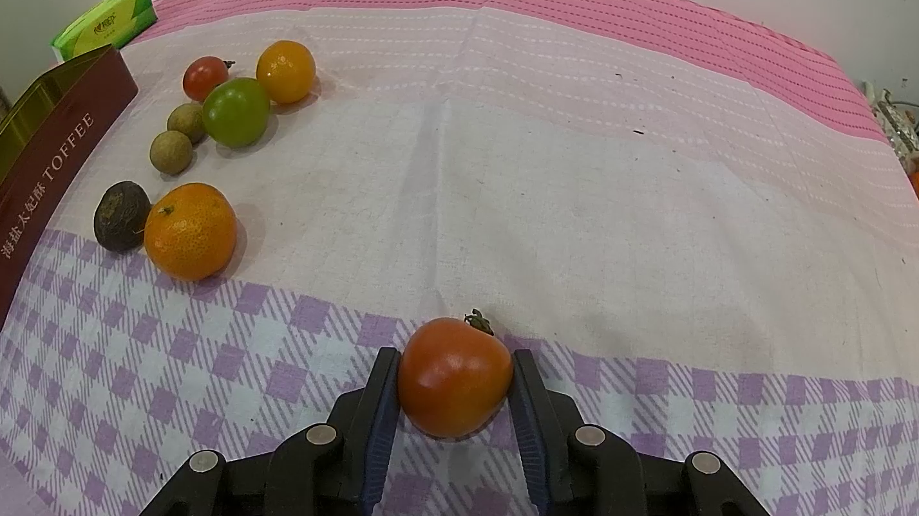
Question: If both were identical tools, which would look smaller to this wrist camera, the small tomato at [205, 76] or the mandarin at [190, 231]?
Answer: The small tomato

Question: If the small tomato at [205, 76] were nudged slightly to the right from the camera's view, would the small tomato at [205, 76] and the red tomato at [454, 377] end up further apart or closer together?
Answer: Closer together

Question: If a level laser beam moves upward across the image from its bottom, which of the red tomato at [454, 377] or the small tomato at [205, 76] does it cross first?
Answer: The red tomato

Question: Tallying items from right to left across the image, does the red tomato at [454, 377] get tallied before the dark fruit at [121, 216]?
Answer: Yes

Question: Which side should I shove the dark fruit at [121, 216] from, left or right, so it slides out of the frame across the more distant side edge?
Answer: Left

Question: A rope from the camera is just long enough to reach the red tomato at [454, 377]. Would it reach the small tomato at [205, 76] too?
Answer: No

